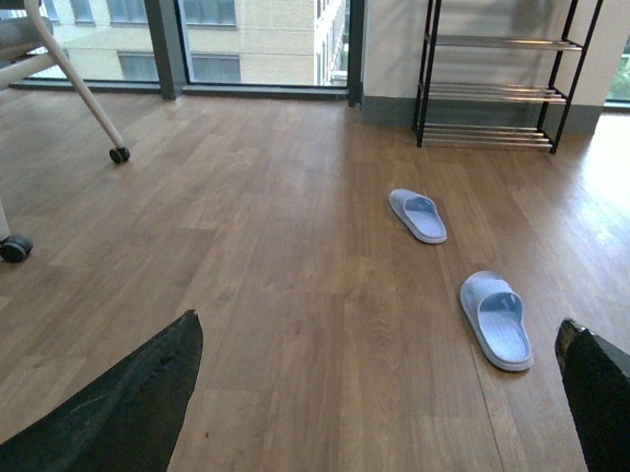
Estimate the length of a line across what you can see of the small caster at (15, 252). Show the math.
Real size ≈ 6.1 cm
Endpoints: (15, 235), (15, 262)
Size in pixels = 262 - 235 = 27 px
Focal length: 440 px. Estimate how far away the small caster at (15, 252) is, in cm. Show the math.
Distance from the camera = focal length · real size / size in pixels = 440 · 6.1 / 27 = 99.4 cm
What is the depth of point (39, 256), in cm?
98.1
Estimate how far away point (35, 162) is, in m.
1.425
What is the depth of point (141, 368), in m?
0.078
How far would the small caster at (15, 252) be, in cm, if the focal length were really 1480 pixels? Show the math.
Distance from the camera = focal length · real size / size in pixels = 1480 · 6.1 / 27 = 334.4 cm
